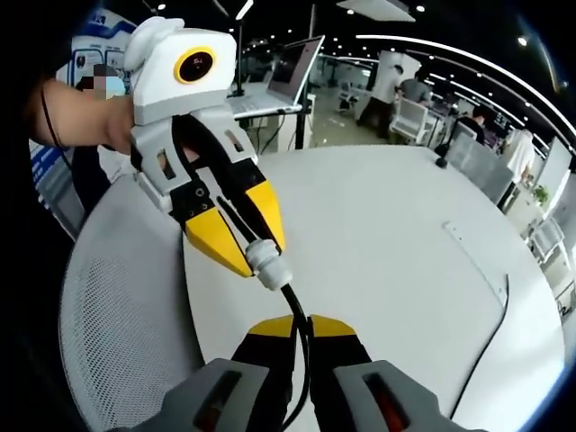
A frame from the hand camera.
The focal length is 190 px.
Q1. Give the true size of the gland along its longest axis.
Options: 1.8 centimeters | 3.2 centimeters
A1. 3.2 centimeters

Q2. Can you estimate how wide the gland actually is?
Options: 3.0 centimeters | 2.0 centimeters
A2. 2.0 centimeters

